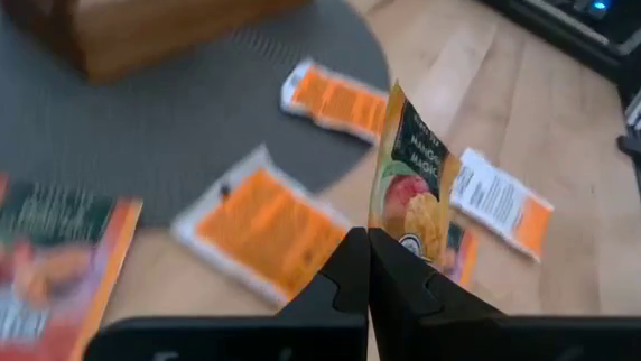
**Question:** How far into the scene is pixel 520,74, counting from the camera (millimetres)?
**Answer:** About 427 mm from the camera.

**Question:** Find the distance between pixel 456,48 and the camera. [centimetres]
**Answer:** Maybe 41.2 cm.

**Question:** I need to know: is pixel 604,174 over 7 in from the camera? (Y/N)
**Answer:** Y.

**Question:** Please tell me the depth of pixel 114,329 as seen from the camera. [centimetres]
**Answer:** 3.5 cm or so.

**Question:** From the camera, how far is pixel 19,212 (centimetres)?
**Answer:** Pixel 19,212 sits about 15.7 cm away.

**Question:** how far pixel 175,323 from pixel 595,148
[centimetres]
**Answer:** About 46.6 cm apart.

